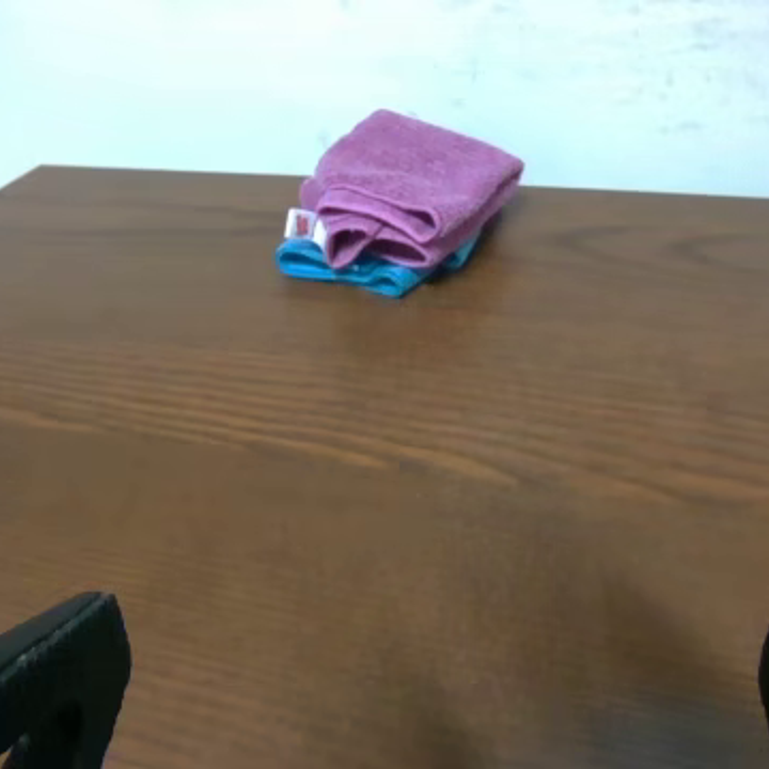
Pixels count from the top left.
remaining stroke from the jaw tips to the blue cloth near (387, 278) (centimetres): 37.6
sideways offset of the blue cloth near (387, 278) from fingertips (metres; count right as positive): -0.034
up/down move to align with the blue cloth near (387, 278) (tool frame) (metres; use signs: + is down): 0.067
